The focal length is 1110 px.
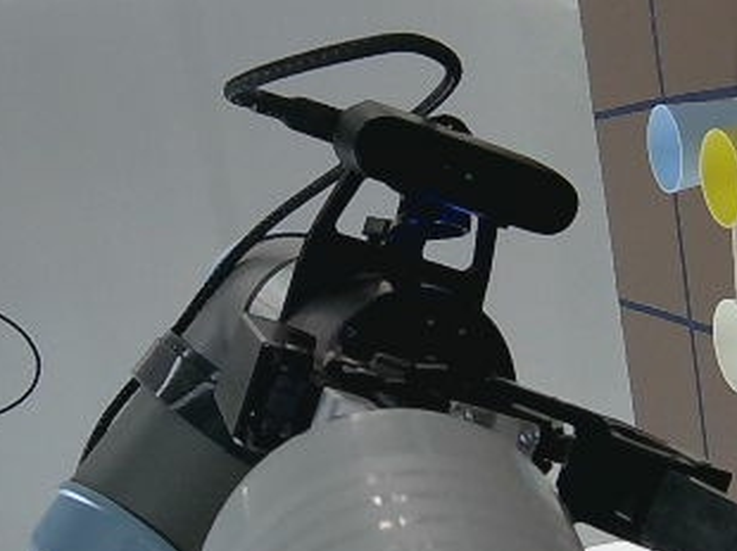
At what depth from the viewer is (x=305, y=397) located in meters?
0.28

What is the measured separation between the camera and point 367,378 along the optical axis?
10.88 inches

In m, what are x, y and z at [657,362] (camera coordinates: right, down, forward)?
(0.347, 0.105, 1.326)

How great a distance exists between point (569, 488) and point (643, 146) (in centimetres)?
99.1

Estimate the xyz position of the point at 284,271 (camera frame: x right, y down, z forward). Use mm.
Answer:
(-34, -1, 448)

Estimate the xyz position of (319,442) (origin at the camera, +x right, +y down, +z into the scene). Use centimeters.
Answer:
(-0.8, 2.7, 18.0)

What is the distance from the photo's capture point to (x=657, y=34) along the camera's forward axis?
1.16 meters

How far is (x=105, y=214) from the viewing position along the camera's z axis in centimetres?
216.1

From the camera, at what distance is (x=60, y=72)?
2.13 m

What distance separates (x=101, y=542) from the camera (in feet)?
1.52

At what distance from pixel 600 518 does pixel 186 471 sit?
0.673ft

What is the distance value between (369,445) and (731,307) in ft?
2.54

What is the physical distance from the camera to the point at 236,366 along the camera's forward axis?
323mm

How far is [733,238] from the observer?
3.488 feet

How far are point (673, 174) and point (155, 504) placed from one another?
25.45 inches

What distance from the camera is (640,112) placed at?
124.6cm

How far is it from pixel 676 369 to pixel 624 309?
16.9 centimetres
